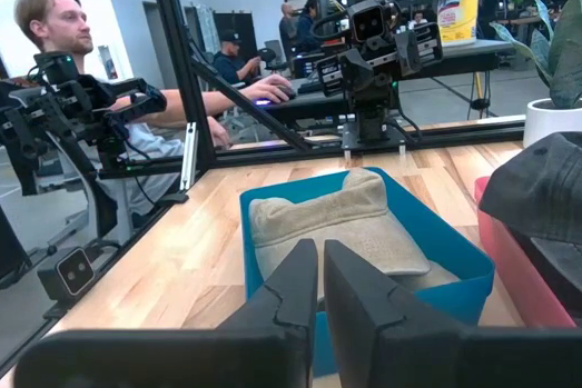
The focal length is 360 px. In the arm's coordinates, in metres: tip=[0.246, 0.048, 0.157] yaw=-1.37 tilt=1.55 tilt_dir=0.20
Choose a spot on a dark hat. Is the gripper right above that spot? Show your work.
Dark hat: pixel (572, 202)
Spot straight below the gripper: below the picture
Offset right in the picture ≈ 0.198 m
Offset up in the picture ≈ 0.157 m
Picture right, in the arm's axes = (cos(yaw), sin(yaw)) = (cos(-1.37), sin(-1.37)) = (0.199, -0.980)
Picture up, in the arm's axes = (-sin(yaw), cos(yaw)) = (0.980, 0.199)
Move = offset right × picture right + offset up × picture up = 0.198 × (0.199, -0.980) + 0.157 × (0.980, 0.199) = (0.193, -0.163) m
Target = tip + move = (0.246, 0.048) + (0.193, -0.163) = (0.439, -0.115) m
Distance to move = √(0.193² + (-0.163)²) = 0.253 m
Lined up (within 0.02 m)? 0.253 ≥ 0.02, so no
